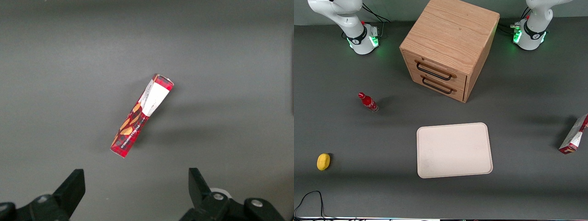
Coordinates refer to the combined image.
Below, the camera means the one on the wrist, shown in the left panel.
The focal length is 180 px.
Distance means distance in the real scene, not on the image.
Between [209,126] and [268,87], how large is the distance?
7.58 inches

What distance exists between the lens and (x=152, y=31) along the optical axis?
464 mm

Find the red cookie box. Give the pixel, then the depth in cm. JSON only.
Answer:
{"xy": [142, 115], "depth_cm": 40.1}

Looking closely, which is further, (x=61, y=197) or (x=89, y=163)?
(x=89, y=163)

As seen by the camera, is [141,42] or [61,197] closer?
[61,197]

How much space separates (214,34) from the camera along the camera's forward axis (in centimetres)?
46.6

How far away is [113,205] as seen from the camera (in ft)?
1.863

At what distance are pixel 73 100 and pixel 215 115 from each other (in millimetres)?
406

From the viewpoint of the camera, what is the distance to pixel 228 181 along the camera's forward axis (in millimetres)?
553

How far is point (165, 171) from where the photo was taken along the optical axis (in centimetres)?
54.5

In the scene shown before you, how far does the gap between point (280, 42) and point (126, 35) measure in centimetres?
40.9

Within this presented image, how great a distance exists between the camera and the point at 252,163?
541 millimetres

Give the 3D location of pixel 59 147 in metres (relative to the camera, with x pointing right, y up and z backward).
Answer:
(-0.265, -0.103, -0.528)

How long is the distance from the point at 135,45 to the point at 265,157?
0.504 m

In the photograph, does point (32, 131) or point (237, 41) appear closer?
point (237, 41)

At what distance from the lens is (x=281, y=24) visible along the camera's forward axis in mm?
462

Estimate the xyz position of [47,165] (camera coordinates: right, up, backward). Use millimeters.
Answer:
(-307, -159, -539)

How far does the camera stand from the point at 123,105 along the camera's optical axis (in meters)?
0.504
